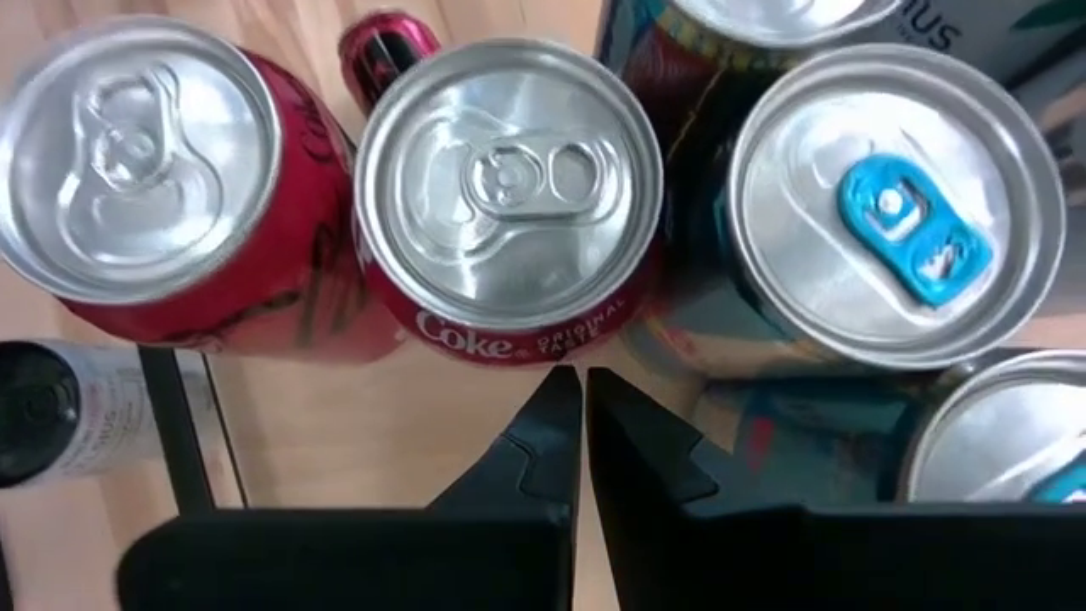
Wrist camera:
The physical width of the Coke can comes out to five centimetres.
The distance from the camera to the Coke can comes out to nine centimetres.
